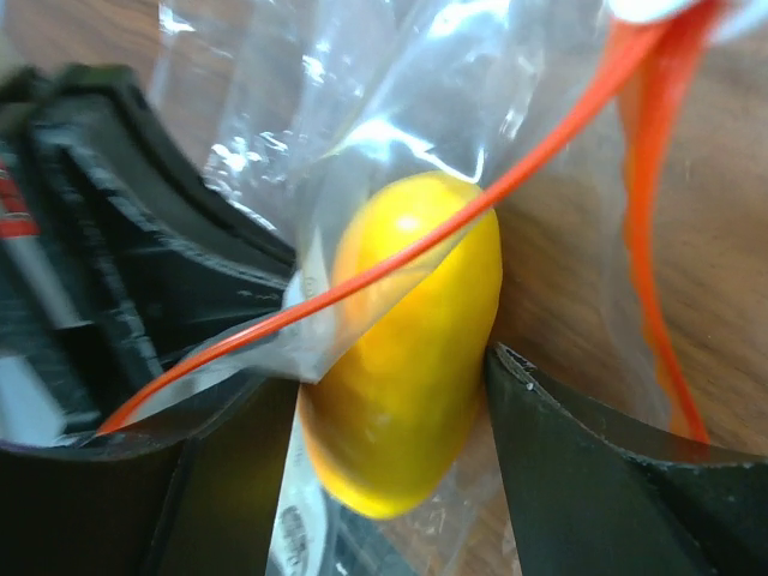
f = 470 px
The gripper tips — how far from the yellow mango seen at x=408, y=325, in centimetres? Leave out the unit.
2.9
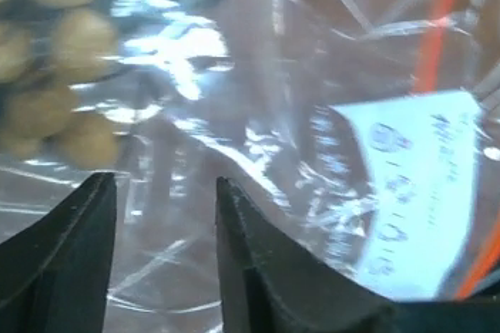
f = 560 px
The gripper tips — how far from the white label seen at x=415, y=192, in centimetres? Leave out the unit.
9.9
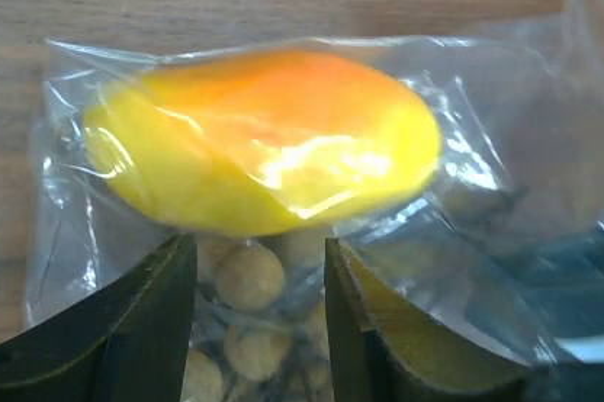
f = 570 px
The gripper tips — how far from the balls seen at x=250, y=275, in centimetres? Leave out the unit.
6.1
